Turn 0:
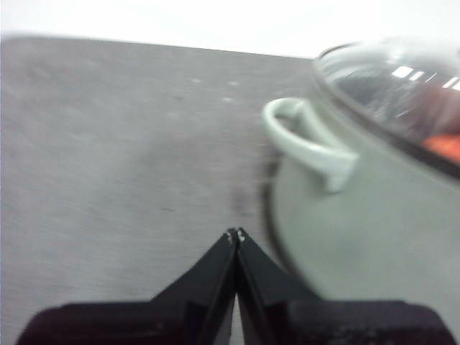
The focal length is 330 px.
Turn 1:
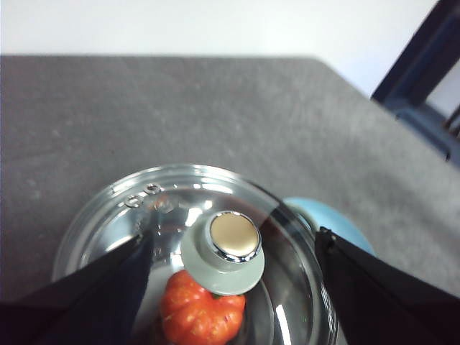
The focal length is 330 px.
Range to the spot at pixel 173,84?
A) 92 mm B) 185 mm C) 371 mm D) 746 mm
D

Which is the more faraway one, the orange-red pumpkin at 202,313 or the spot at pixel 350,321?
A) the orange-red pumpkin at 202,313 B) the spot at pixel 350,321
A

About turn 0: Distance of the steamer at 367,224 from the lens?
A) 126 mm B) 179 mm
B

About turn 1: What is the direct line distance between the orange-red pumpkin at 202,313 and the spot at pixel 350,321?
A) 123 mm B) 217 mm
B

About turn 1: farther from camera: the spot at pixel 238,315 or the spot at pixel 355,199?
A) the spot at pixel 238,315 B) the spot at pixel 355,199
B

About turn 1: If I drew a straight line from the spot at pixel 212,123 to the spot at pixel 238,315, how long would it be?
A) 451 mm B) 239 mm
A

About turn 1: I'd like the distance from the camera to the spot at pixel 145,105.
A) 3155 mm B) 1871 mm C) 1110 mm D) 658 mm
D

